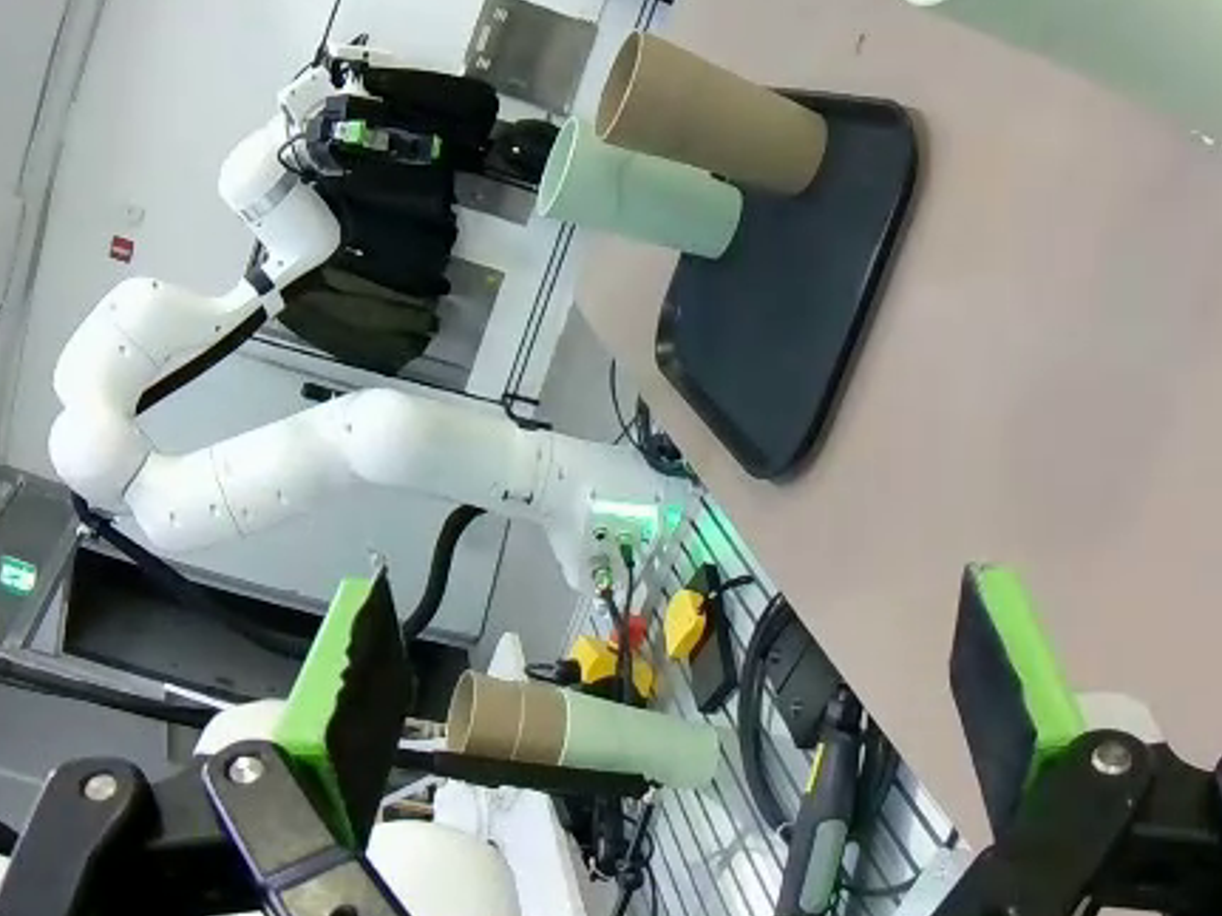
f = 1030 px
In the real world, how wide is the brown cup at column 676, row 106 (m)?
Around 0.071m.
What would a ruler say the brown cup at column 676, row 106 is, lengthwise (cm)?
Around 16.9cm.
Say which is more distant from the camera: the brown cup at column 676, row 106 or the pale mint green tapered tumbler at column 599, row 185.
The pale mint green tapered tumbler.
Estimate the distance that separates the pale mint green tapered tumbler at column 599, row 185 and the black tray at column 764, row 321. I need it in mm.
Around 172mm.
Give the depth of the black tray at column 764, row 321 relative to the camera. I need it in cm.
Around 75.8cm.
